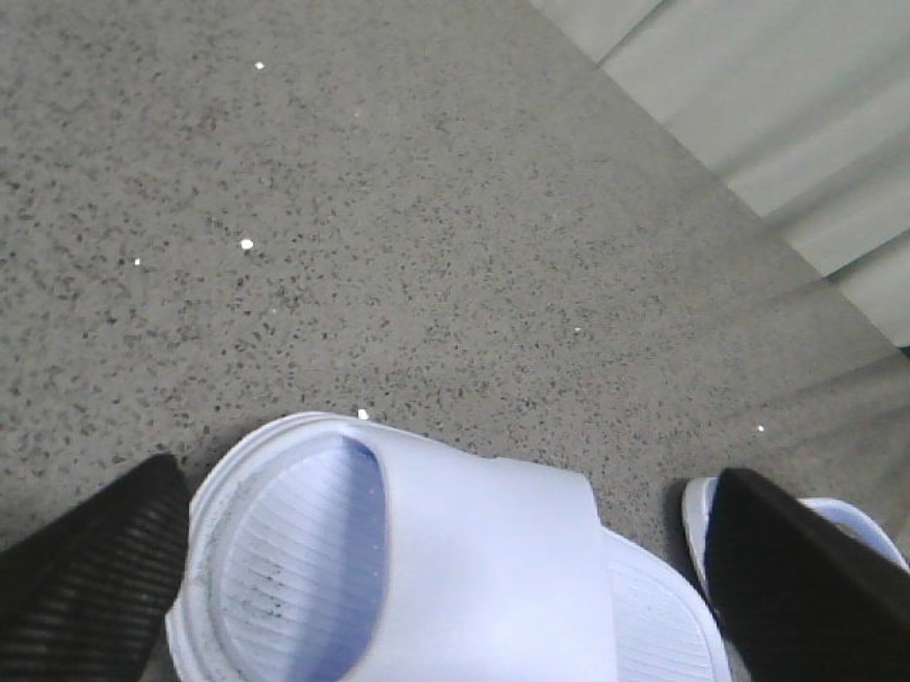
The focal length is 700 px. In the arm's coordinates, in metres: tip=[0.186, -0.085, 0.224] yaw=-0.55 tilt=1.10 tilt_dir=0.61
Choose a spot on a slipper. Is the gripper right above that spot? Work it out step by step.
Slipper: pixel (364, 550)
Going straight down, the gripper lands at: (214, 598)
Error right in the image ≈ 0.048 m
Error up in the image ≈ 0.023 m
Image right, in the arm's axes = (cos(yaw), sin(yaw)) = (cos(-0.55), sin(-0.55)) = (0.853, -0.523)
Image up, in the arm's axes = (-sin(yaw), cos(yaw)) = (0.523, 0.853)
Move = error right * image right + error up * image up = 0.048 * (0.853, -0.523) + 0.023 * (0.523, 0.853) = (0.053, -0.005) m
Goal = tip + move = (0.186, -0.085) + (0.053, -0.005) = (0.239, -0.090) m
Length of the move = sqrt(0.053^2 + (-0.005)^2) = 0.053 m
Lined up (within 0.02 m)? 0.053 >= 0.02, so no
